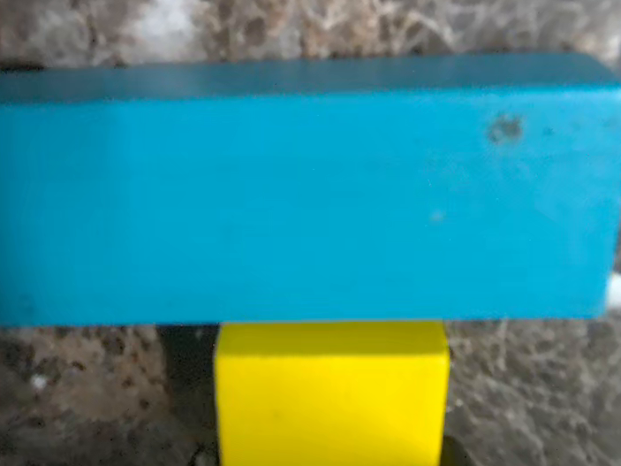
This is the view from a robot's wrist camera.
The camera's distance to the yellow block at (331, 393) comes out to 3 inches.
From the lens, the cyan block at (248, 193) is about 3 inches away.
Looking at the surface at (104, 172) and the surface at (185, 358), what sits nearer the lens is the surface at (104, 172).
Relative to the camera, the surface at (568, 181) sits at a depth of 3 inches.
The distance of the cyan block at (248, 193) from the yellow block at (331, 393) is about 1 inch.
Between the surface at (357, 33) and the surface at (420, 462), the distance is 2 inches.
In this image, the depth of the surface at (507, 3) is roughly 3 inches.
